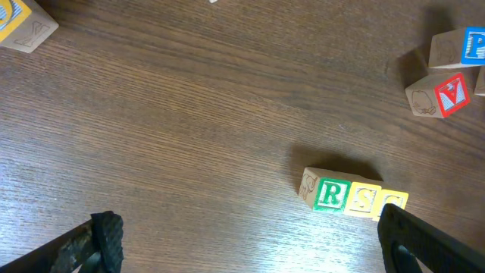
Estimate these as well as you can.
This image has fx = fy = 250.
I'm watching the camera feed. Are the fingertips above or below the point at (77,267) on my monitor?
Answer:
above
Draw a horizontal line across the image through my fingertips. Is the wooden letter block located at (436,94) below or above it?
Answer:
above
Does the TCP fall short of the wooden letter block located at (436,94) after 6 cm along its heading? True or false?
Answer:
true
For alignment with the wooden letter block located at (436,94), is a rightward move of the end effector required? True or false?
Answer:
true
